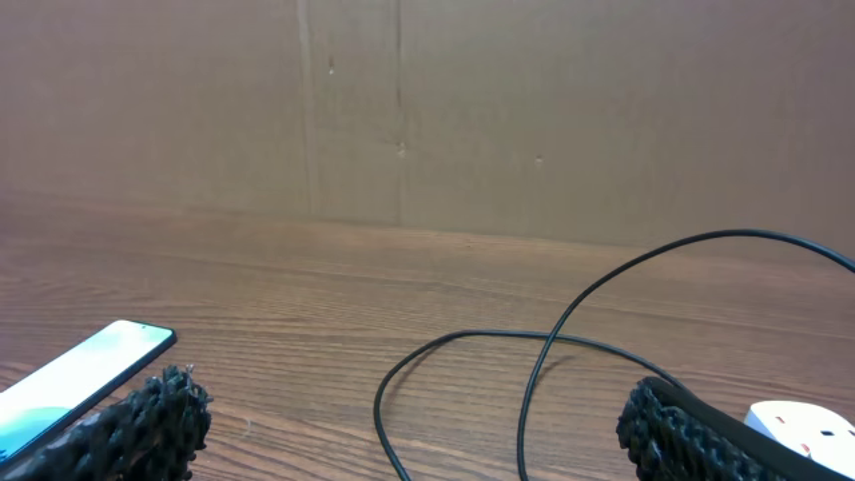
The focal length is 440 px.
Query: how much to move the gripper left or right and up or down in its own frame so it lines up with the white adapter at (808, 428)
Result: 260 millimetres right, 167 millimetres down.
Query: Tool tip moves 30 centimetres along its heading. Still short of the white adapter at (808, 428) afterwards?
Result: No.
